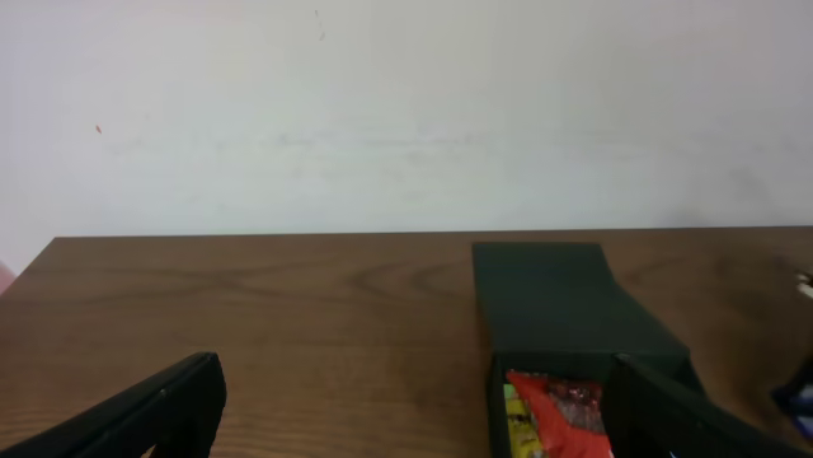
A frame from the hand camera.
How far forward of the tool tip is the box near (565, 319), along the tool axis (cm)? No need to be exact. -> 32 cm
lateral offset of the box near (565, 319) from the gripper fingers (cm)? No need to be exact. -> 19 cm to the right
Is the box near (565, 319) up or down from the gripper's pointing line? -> down
